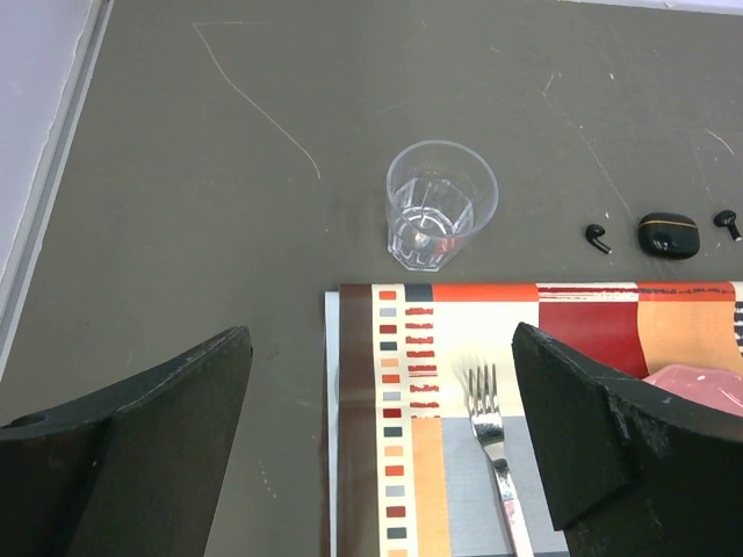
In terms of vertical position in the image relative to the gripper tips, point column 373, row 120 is further up.
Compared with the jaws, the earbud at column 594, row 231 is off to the right.
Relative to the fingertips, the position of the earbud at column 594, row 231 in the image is higher.
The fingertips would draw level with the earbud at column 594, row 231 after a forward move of 0.228 m.
